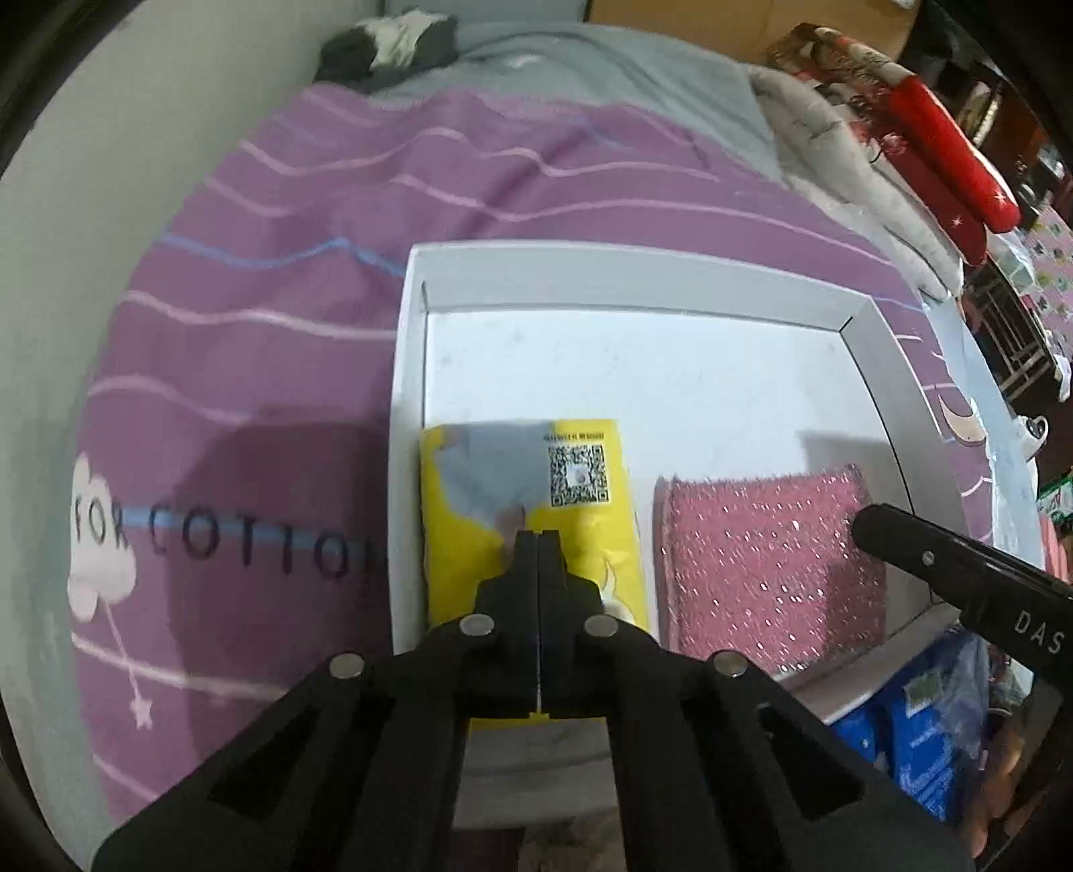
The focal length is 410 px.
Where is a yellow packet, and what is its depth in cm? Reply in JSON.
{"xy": [493, 479], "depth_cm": 12.3}
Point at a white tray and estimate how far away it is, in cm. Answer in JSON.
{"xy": [724, 367], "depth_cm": 17.9}
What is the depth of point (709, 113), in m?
0.426
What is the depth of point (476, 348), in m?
0.159
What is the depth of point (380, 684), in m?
0.062
